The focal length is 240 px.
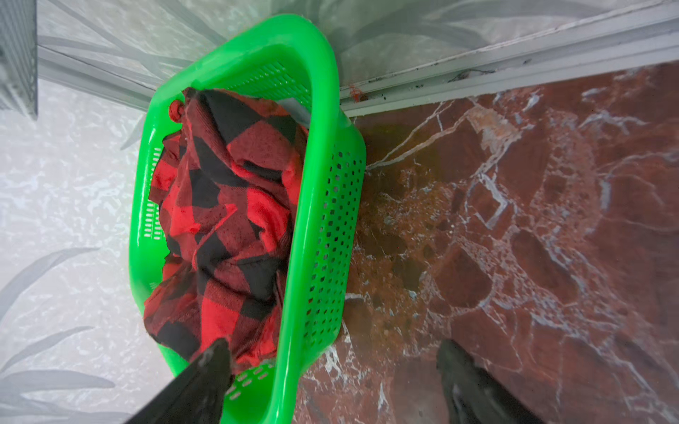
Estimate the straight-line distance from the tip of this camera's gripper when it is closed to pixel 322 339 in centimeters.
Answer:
9.6

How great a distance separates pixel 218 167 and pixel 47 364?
1.573ft

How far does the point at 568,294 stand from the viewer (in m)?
0.12

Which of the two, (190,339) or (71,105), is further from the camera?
(71,105)

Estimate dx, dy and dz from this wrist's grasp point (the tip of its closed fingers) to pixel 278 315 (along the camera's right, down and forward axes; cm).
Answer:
(-3.5, 1.6, 7.1)

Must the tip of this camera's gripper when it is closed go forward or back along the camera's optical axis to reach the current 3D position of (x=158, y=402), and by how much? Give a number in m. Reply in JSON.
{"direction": "back", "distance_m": 0.031}

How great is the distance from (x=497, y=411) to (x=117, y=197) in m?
0.54

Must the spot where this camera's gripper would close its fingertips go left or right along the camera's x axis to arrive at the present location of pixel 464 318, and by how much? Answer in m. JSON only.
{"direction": "right", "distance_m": 0.088}

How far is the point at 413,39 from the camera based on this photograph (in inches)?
7.89

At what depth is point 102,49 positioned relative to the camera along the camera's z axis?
29.4 centimetres

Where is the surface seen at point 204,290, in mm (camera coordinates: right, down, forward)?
(-105, 60, 200)

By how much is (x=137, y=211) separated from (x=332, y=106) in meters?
0.38

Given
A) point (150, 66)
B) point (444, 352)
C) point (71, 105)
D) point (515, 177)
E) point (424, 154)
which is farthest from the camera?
point (71, 105)

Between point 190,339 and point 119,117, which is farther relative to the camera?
point 119,117

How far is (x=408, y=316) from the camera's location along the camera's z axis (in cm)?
18.0

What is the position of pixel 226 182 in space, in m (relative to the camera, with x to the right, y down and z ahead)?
(-0.079, -0.022, 0.181)

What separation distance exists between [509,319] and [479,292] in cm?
1.9

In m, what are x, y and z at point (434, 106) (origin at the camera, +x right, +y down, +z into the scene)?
(0.077, -0.075, 0.177)

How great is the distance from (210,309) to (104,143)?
0.38 metres

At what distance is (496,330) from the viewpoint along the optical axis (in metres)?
0.14

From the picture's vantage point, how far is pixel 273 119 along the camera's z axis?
0.15 metres

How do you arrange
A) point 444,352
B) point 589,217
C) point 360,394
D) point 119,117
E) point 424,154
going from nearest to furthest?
point 444,352
point 589,217
point 424,154
point 360,394
point 119,117

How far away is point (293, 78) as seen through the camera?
0.17m

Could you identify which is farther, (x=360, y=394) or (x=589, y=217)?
(x=360, y=394)

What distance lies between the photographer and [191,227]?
0.848 feet

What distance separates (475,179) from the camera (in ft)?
0.52

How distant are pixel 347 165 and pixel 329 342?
138mm
